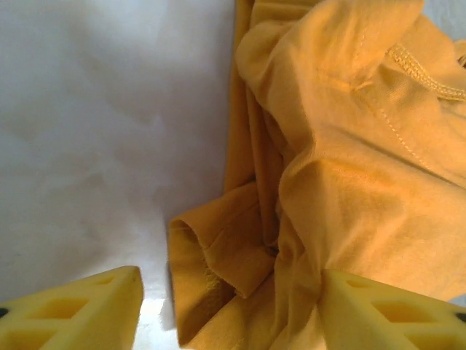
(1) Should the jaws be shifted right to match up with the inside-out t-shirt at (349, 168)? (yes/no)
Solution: yes
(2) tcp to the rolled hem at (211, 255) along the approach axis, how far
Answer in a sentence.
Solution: Ignoring sideways offset, the rolled hem at (211, 255) is ahead of the fingertips along the tool axis by 16 millimetres.
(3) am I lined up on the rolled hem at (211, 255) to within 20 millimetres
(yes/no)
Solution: yes
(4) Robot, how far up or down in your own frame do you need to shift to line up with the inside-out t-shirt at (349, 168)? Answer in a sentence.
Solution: Measured in the wrist cam image, the inside-out t-shirt at (349, 168)'s vertical distance from the end effector's aim line is 32 millimetres up.
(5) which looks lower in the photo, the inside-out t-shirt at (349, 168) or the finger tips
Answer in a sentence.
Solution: In the photo, the finger tips appear lower than the inside-out t-shirt at (349, 168).
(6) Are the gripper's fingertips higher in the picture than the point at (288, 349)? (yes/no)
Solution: Yes.
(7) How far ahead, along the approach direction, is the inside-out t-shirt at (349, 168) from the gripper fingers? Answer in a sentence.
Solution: Ignoring sideways offset, the inside-out t-shirt at (349, 168) is ahead of the fingertips along the tool axis by 20 millimetres.
